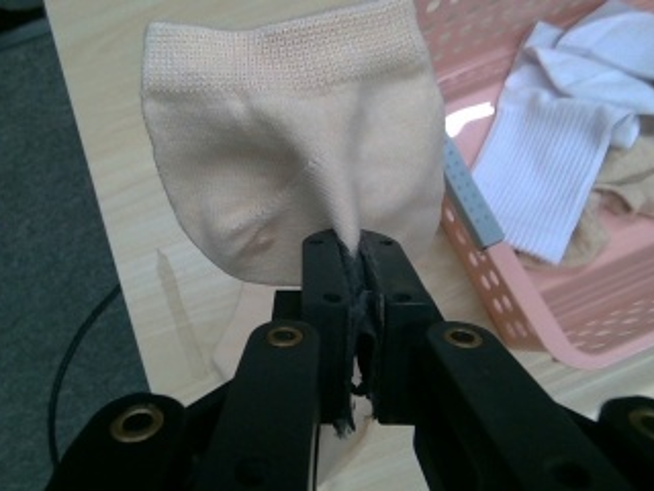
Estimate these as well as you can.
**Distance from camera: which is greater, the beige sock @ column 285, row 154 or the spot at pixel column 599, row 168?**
the spot at pixel column 599, row 168

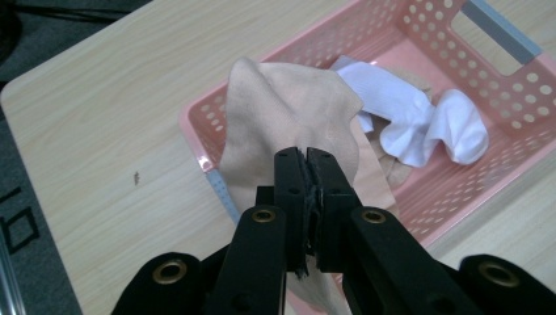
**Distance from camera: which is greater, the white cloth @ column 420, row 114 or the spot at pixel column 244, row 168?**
the white cloth @ column 420, row 114

